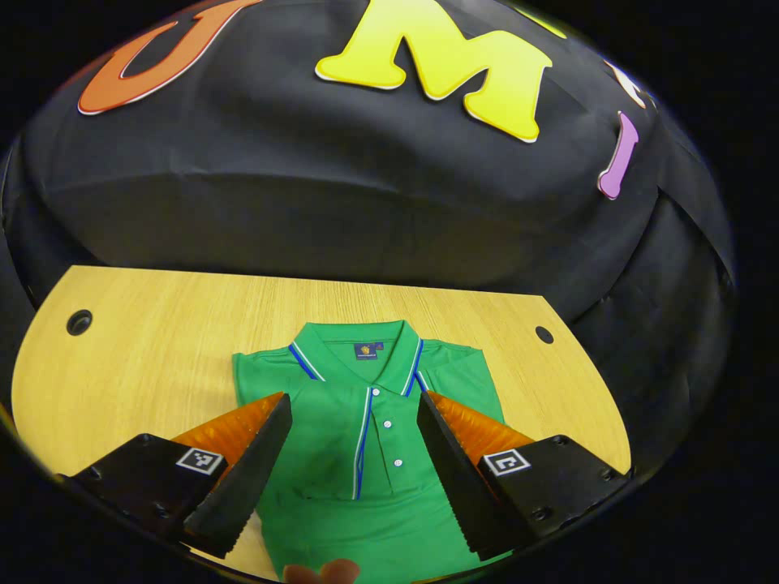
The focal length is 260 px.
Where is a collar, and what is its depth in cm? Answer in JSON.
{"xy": [311, 351], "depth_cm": 29.7}
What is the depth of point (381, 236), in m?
0.37
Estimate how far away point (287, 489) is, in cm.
16.5
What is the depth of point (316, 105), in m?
0.22
